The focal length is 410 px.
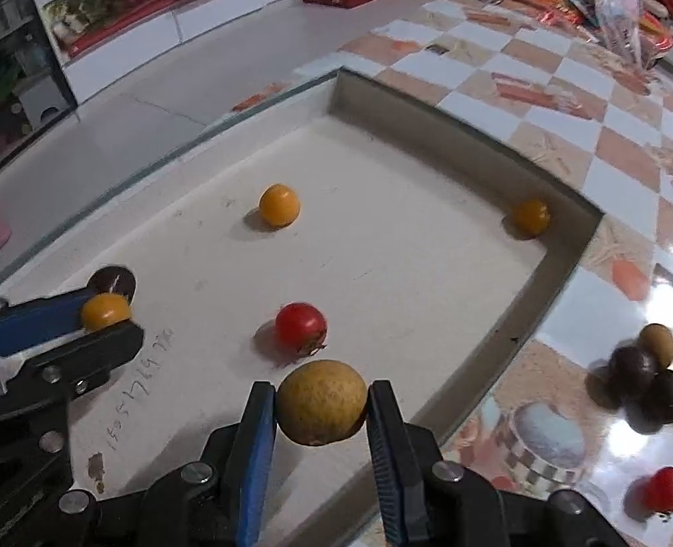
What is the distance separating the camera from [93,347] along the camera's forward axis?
125 mm

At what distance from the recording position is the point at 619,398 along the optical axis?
0.541 ft

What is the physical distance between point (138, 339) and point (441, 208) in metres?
0.178

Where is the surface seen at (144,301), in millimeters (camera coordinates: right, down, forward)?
(-101, 14, 199)

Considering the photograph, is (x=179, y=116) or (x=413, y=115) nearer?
(x=413, y=115)

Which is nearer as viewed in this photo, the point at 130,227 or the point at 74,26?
the point at 130,227

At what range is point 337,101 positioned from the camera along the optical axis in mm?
297

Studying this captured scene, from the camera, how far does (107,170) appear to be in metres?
1.167

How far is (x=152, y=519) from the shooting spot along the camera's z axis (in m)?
0.060

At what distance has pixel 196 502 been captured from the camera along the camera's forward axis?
0.225 ft

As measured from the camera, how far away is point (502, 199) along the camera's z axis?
0.788 ft

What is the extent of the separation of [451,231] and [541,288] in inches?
2.35

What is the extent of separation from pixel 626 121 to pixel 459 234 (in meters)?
0.269

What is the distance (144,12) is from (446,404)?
1.874m

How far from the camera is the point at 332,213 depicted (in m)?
0.233

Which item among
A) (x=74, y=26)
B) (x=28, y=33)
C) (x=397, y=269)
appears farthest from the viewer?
(x=74, y=26)

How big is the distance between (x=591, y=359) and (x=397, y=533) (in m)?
0.165

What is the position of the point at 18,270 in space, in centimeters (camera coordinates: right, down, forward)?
(-17.7, -0.4, 18.0)

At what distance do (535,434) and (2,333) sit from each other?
224 millimetres

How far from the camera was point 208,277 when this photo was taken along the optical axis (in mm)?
207

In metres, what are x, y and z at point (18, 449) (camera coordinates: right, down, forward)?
(-0.083, 0.045, 0.076)

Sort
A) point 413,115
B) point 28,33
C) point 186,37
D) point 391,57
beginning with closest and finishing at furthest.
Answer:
point 413,115
point 391,57
point 28,33
point 186,37

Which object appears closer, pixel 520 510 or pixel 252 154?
pixel 520 510
